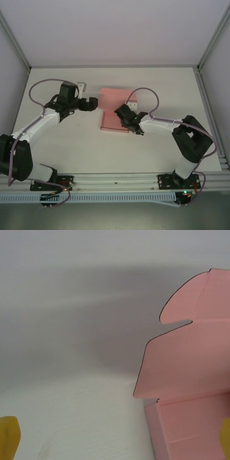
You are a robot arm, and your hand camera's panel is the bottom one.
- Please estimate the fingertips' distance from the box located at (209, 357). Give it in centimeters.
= 13
